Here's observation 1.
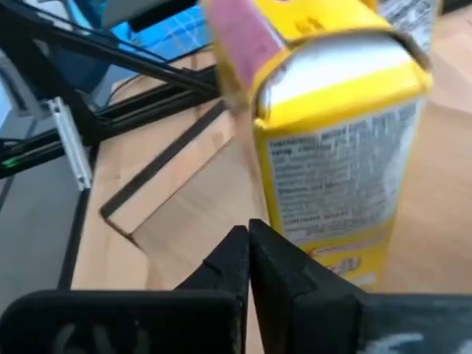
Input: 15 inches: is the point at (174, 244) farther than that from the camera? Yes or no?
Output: No.
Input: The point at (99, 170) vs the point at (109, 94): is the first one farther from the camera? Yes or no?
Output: No.
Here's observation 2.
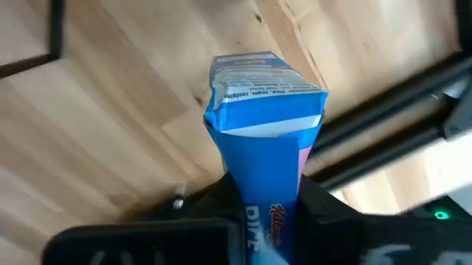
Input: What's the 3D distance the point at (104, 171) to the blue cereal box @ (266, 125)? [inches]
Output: About 10.2 inches.
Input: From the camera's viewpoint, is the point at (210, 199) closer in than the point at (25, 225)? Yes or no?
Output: Yes.
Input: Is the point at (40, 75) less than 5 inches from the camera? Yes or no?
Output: No.
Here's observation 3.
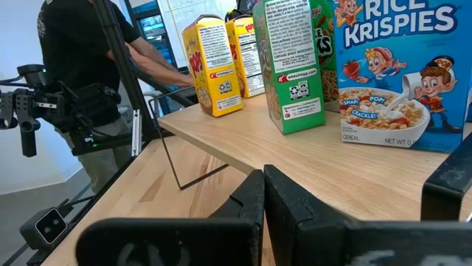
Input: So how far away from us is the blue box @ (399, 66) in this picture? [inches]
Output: About 6.1 inches.
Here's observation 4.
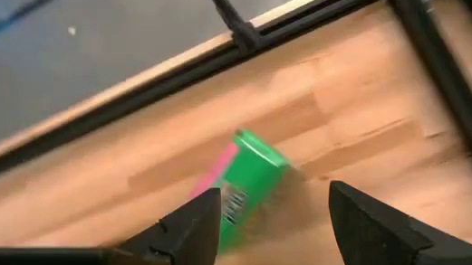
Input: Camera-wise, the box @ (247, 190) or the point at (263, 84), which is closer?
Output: The box @ (247, 190).
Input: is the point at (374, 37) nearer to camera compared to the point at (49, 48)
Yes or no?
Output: Yes.
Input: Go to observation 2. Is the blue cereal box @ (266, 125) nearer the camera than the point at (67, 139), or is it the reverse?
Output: The blue cereal box @ (266, 125).
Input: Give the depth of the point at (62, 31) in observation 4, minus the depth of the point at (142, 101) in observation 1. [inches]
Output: 34.0 inches.
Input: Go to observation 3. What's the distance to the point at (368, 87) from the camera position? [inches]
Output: About 6.8 inches.
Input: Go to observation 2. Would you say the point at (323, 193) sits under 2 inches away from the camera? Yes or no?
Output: No.
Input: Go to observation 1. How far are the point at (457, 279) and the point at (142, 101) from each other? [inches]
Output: About 21.6 inches.
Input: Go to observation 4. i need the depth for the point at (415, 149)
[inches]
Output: About 10.1 inches.
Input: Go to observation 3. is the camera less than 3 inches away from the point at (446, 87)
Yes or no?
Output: No.
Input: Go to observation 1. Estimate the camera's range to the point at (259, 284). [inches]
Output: About 3.3 inches.
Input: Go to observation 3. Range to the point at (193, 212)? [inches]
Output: About 15.4 inches.
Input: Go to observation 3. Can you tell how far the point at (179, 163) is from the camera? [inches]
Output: About 22.5 inches.
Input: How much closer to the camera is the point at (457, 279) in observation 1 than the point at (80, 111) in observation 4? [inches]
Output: 8.6 inches.
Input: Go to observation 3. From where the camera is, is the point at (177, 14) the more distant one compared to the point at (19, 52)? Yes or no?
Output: Yes.
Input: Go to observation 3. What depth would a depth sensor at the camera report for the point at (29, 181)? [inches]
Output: About 111.4 inches.
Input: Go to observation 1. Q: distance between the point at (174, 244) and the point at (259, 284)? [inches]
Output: About 5.3 inches.
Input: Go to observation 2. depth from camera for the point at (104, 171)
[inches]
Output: About 10.5 inches.
